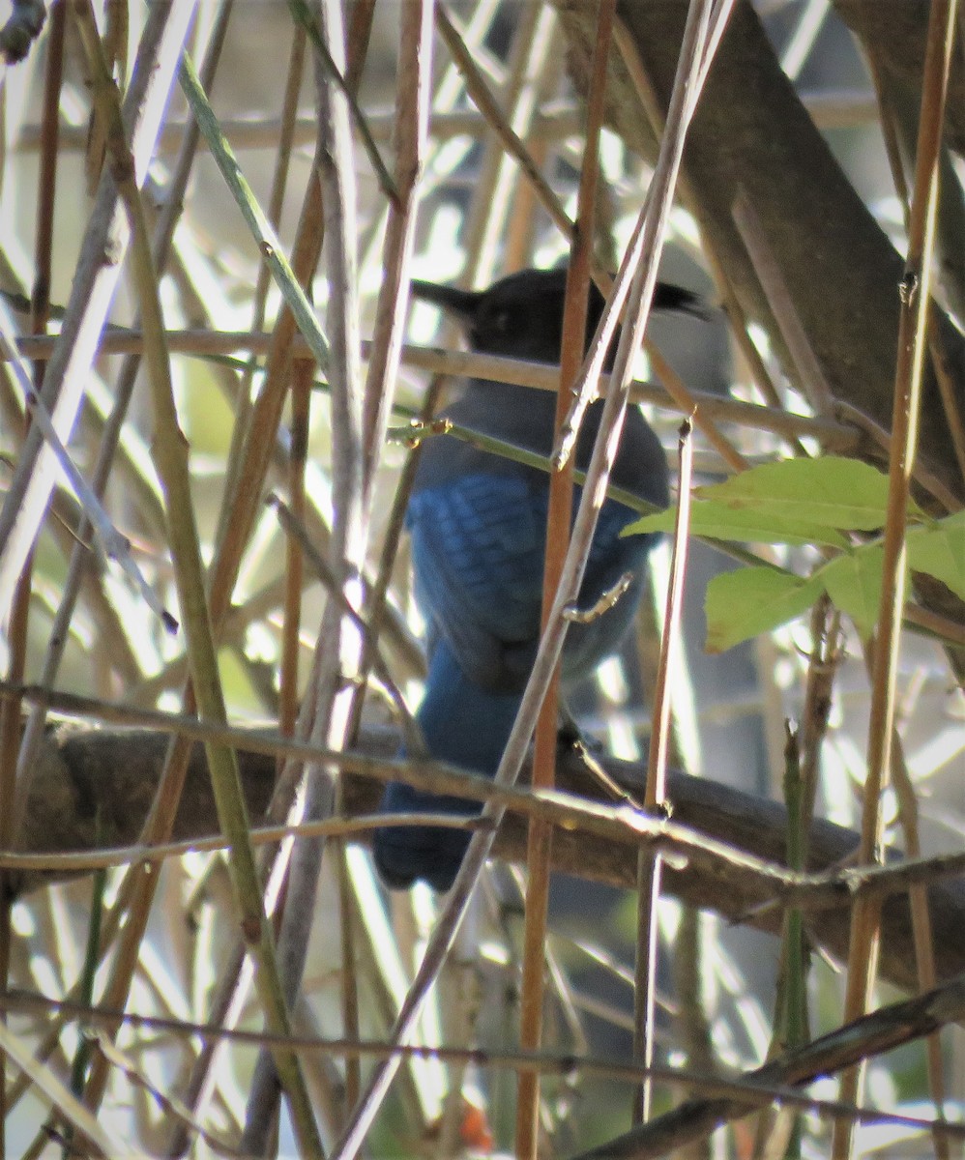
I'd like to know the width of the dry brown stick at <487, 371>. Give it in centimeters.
Approximately 0.7 centimeters.

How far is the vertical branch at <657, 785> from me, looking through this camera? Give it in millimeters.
Approximately 805 millimeters.

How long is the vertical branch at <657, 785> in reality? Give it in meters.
Approximately 0.253 meters.

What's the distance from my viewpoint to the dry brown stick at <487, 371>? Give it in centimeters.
Approximately 95.3 centimeters.

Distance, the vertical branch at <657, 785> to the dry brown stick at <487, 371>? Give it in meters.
Approximately 0.229 meters.

